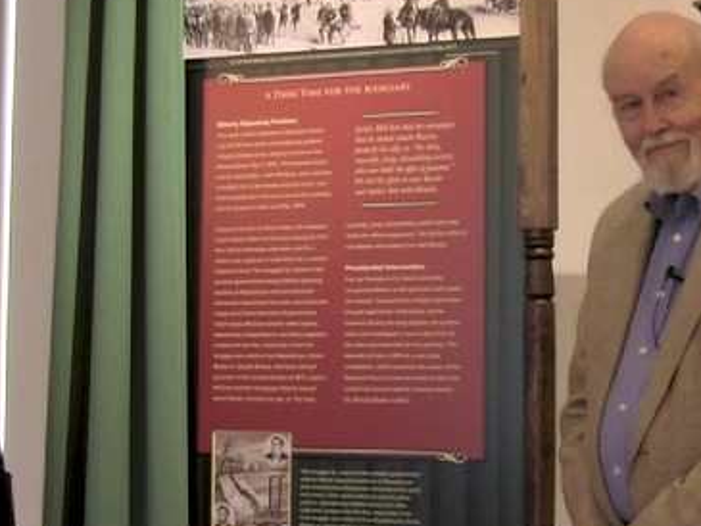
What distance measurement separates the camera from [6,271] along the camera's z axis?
3.71 meters

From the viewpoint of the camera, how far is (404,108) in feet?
9.50

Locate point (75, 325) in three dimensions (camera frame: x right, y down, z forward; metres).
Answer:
(-0.57, 0.13, 3.13)

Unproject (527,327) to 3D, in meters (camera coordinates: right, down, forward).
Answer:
(0.32, 0.12, 2.77)

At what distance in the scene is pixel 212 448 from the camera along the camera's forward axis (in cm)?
306

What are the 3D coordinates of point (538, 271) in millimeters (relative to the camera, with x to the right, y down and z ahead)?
(344, 16, 2753)

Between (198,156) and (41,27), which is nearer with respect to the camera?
(198,156)

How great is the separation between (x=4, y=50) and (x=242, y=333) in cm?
113

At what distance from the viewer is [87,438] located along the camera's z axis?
123 inches

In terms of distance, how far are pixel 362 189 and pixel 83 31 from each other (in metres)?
0.69

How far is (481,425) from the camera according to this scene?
2.82 meters

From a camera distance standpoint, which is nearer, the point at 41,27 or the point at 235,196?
the point at 235,196

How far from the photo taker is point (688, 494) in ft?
6.86

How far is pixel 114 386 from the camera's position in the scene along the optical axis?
9.96 ft

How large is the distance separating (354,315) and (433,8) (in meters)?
0.61

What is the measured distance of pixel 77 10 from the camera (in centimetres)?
314

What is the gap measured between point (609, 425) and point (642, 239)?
0.30 metres

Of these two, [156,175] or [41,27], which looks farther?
[41,27]

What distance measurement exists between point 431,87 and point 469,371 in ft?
1.78

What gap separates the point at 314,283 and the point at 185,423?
0.39 m

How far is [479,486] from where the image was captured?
2823mm
